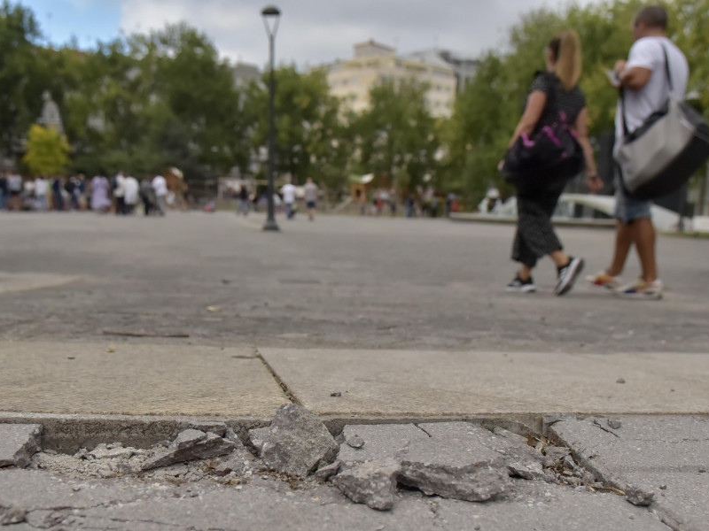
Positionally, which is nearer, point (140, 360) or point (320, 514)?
point (320, 514)

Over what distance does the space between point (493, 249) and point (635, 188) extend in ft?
23.0

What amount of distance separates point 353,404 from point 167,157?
5591 cm

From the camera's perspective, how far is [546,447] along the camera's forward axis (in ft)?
6.55

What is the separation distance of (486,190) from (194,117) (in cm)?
2967

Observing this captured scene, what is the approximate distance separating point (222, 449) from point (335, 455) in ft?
0.98

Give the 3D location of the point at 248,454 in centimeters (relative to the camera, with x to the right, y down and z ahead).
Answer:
(-28, 50, 185)

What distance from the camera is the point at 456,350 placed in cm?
345

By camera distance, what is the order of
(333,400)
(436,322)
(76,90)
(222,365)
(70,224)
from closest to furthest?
(333,400) → (222,365) → (436,322) → (70,224) → (76,90)

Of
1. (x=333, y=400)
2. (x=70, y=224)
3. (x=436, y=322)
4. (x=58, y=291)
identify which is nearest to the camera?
(x=333, y=400)

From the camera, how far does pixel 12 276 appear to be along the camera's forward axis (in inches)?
238

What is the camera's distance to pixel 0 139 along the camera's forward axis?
63230 mm

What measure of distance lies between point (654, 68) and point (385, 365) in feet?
12.8

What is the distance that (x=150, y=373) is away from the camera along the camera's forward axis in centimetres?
249

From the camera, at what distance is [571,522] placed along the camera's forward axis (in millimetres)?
1506

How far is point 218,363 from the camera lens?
2.73 m

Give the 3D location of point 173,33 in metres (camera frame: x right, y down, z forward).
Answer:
(-16.03, -20.59, 61.87)

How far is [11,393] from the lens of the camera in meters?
2.13

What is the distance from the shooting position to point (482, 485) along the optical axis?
1.64 m

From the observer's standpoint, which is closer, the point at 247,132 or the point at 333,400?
the point at 333,400

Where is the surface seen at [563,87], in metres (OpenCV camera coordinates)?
(1.65, -1.41, 5.47)

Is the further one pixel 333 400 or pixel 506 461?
pixel 333 400

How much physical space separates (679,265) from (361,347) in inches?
318
